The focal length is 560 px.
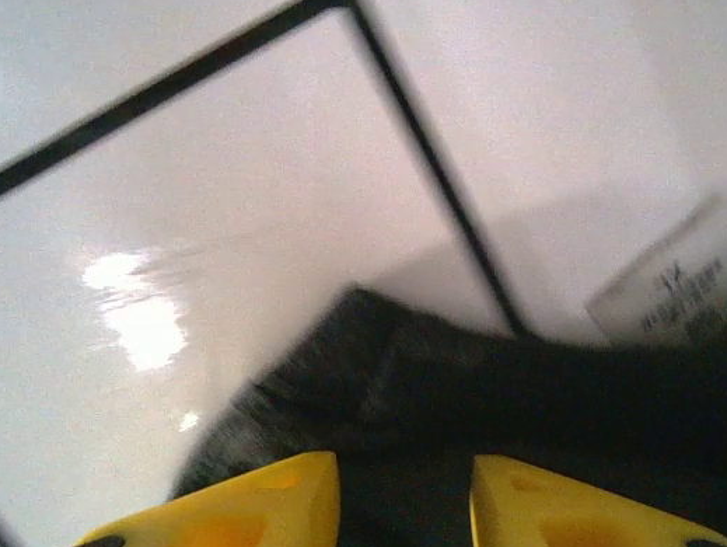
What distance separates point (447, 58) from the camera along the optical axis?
0.287 feet

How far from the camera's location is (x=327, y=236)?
0.093m

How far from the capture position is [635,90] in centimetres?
8.9

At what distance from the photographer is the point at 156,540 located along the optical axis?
0.065 meters

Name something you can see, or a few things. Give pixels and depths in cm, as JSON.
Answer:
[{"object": "white label", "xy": [678, 282], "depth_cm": 9.6}]

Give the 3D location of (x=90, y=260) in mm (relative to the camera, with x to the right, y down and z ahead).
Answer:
(-45, -2, 93)

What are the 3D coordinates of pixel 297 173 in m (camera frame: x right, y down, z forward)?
(-0.011, -0.016, 0.091)

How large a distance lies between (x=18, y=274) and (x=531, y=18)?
0.092 m

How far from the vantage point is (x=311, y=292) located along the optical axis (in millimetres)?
95

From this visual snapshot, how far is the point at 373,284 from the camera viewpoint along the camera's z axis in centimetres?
9.5

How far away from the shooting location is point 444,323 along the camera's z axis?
0.312 feet

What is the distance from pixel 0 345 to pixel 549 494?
91 millimetres

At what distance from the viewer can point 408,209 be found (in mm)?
92

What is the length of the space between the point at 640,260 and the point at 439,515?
0.058 meters

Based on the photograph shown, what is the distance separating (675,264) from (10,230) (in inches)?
4.42
